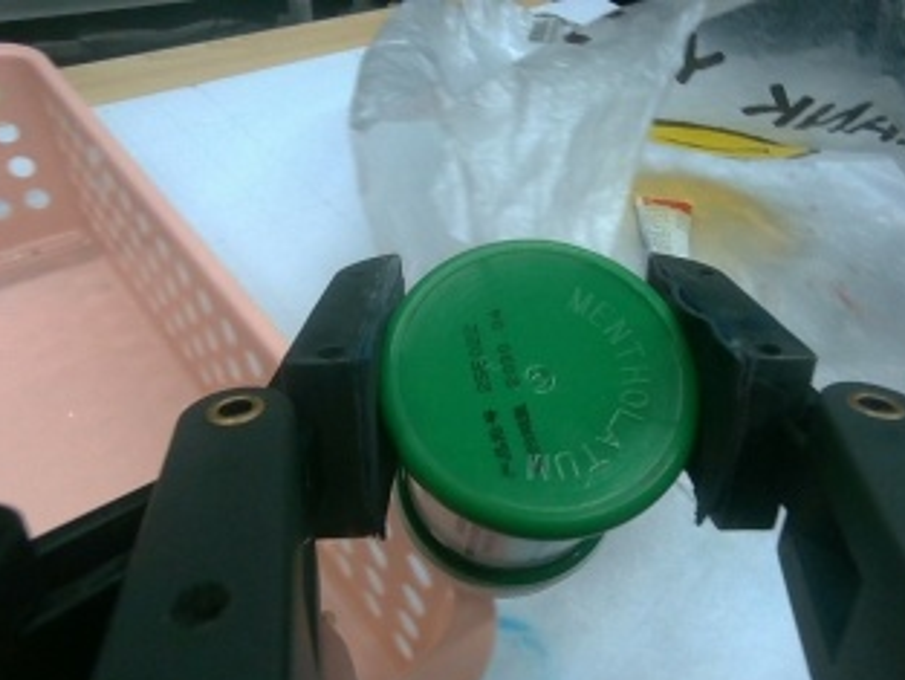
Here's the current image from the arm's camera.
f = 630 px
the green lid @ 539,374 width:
43 mm
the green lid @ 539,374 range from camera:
88 mm
